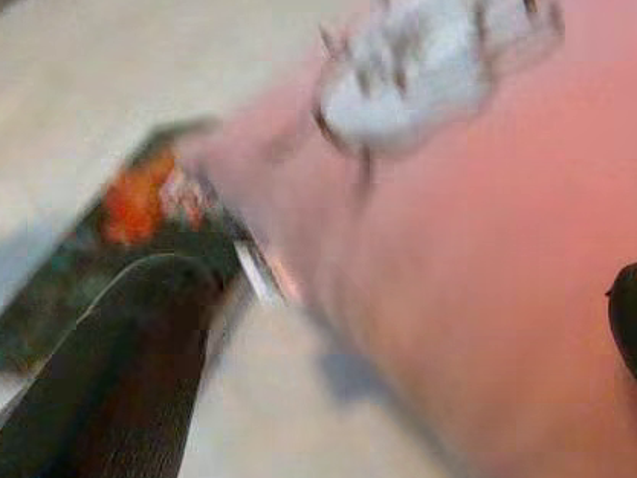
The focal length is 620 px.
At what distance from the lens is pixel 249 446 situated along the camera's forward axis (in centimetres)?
24.1

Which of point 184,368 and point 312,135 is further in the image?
point 312,135

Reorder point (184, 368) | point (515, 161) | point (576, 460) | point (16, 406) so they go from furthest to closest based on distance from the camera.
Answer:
point (515, 161), point (576, 460), point (184, 368), point (16, 406)

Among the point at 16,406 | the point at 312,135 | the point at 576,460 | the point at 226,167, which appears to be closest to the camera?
the point at 16,406

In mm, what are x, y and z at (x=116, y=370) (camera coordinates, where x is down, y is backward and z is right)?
(14, -69, -22)

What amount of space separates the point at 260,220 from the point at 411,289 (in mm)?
71

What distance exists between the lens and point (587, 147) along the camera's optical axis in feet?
0.409

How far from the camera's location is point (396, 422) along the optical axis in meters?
0.226

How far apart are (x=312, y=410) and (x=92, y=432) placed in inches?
7.26

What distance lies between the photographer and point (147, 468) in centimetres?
7.5

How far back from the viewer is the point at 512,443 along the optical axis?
0.403ft

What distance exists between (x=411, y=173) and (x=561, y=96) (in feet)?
0.127

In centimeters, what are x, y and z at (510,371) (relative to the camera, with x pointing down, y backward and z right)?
(2.7, -12.2, 3.8)

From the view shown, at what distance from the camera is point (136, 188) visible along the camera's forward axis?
14.76 inches

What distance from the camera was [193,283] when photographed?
9.5 centimetres

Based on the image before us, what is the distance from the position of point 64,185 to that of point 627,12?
1.240ft

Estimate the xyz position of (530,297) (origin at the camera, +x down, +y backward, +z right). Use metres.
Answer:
(0.012, -0.120, 0.042)

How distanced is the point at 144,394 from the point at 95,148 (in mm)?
415

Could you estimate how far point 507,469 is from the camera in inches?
4.92

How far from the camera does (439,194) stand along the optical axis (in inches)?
5.67

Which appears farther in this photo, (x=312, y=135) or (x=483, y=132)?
(x=312, y=135)

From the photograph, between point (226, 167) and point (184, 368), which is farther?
point (226, 167)

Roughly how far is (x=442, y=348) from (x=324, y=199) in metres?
0.056
